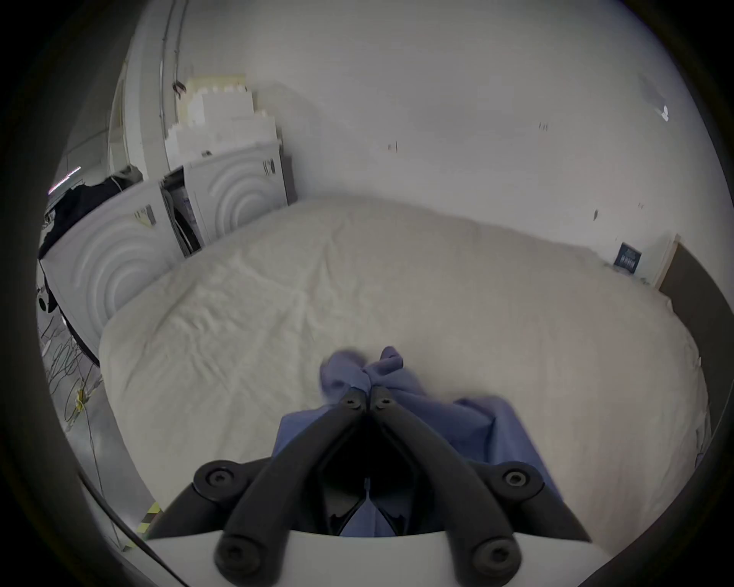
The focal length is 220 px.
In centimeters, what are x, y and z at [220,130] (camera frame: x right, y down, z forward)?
(-65.0, -72.3, 62.3)

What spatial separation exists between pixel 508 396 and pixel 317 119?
1304mm

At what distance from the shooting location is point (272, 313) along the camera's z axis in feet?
1.26

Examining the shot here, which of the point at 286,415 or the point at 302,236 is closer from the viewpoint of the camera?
the point at 286,415

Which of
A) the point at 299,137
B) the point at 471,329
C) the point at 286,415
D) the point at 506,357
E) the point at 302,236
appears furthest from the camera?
the point at 299,137

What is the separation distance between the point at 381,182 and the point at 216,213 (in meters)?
0.77

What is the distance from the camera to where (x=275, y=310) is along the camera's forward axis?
38.9 cm

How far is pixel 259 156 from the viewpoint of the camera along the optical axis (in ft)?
2.73

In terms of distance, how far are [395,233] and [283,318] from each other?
42.7 centimetres

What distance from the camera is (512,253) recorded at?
0.56 m

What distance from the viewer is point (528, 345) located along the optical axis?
0.30 meters

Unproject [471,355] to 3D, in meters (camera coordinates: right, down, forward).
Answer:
(0.160, 0.096, 0.302)

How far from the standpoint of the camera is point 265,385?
0.897ft

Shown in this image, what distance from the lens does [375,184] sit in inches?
38.45

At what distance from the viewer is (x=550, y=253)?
0.58 meters

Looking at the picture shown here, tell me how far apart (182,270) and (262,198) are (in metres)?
0.60

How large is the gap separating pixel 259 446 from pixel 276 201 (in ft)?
3.73

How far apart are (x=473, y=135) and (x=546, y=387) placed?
2.955 ft

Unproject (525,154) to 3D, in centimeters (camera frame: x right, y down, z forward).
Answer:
(62.9, -55.9, 59.5)

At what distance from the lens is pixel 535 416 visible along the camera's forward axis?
0.693 feet

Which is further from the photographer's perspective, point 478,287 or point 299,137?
point 299,137

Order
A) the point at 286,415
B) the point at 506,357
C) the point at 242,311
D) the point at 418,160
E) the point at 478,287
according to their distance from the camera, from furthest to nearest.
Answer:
1. the point at 418,160
2. the point at 478,287
3. the point at 242,311
4. the point at 506,357
5. the point at 286,415
